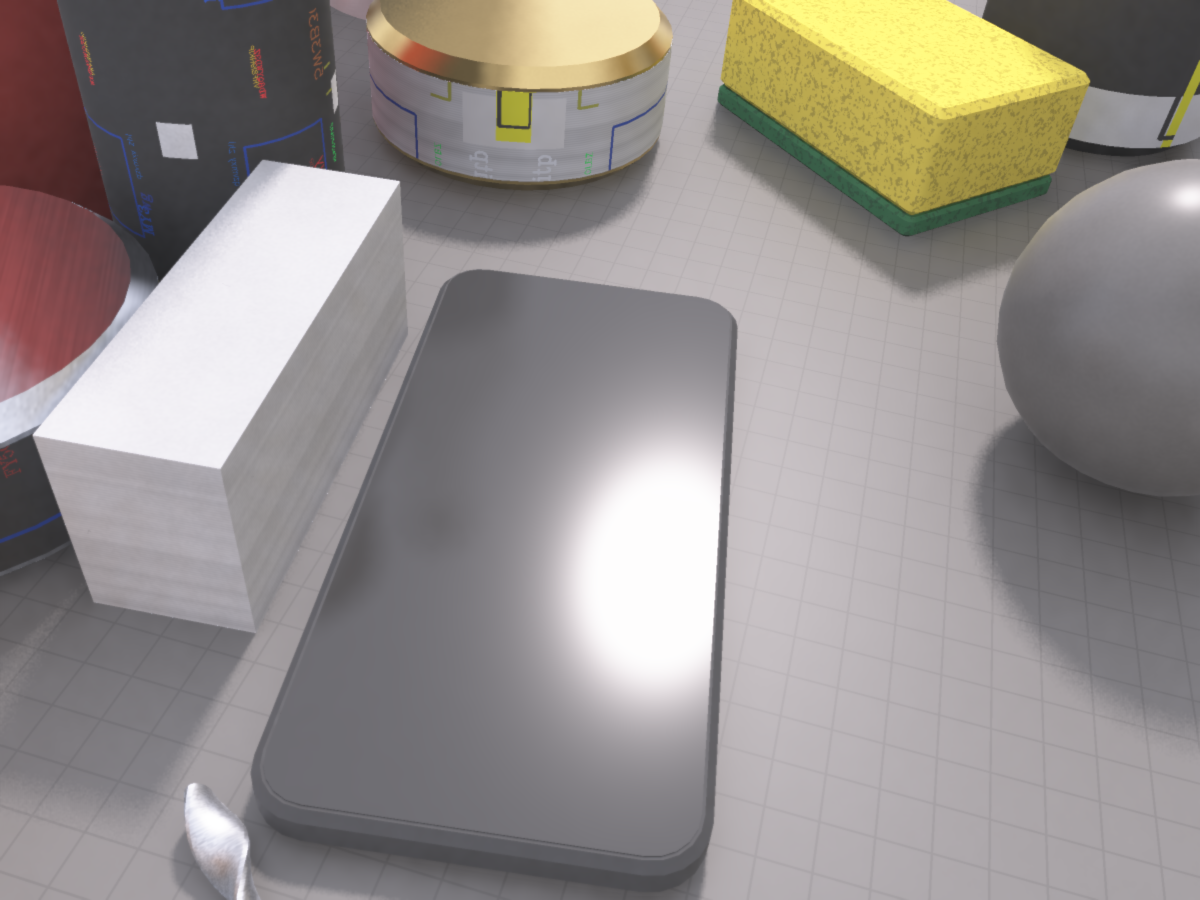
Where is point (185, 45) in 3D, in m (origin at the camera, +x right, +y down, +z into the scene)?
(-0.078, -0.076, 0.211)

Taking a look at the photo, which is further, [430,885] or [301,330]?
[301,330]

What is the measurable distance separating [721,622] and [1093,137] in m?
0.230

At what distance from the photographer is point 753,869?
0.542ft

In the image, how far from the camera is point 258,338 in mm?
186

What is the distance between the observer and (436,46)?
28.5 centimetres

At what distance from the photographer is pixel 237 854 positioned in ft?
0.505

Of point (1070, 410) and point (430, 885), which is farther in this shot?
point (1070, 410)

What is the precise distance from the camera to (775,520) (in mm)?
219

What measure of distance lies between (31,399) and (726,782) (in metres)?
0.126

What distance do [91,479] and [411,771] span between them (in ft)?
0.216

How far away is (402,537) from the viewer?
0.197m

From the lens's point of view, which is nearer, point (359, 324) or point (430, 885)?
point (430, 885)

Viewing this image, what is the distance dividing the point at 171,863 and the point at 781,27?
26.2 cm

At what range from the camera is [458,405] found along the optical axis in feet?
0.735

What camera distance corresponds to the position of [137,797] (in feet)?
0.545

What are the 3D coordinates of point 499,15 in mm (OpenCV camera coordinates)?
(-27, -118, 302)
